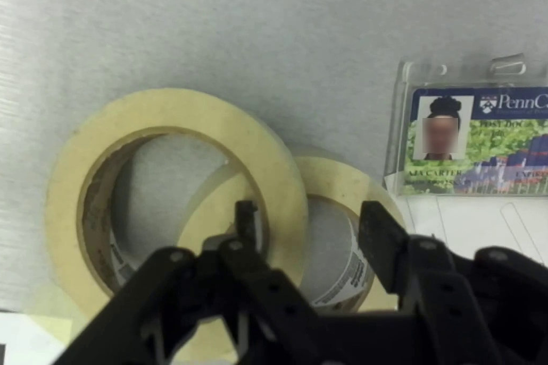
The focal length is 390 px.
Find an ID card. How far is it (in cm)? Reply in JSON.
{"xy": [489, 141], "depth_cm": 19.3}
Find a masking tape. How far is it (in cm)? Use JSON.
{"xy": [153, 113], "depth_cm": 14.4}
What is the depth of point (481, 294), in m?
0.115
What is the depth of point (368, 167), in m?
0.203
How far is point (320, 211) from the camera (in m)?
0.209
